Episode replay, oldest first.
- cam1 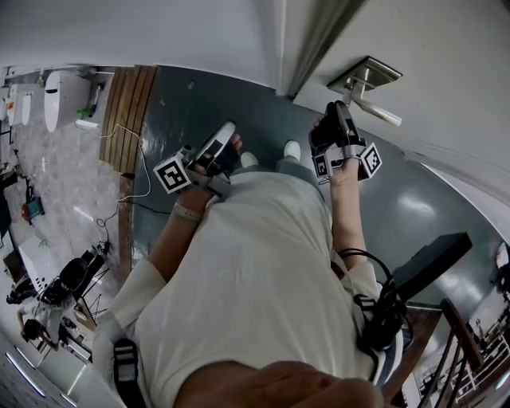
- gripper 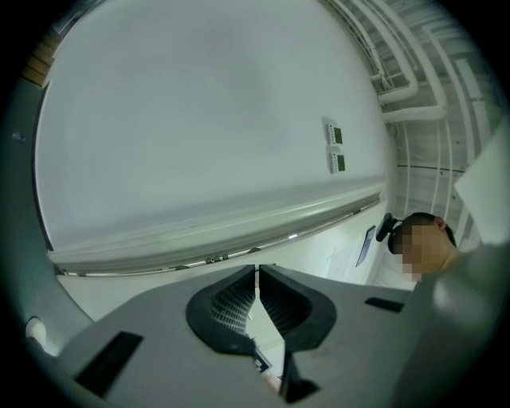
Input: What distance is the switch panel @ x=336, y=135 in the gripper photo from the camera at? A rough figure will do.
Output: 37 centimetres
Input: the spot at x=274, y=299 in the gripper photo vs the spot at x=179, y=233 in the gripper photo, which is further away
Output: The spot at x=179, y=233 in the gripper photo
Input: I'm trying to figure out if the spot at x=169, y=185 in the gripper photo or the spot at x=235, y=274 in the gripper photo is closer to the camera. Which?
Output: The spot at x=235, y=274 in the gripper photo
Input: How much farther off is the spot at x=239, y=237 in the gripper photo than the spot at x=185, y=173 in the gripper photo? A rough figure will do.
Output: 6 centimetres
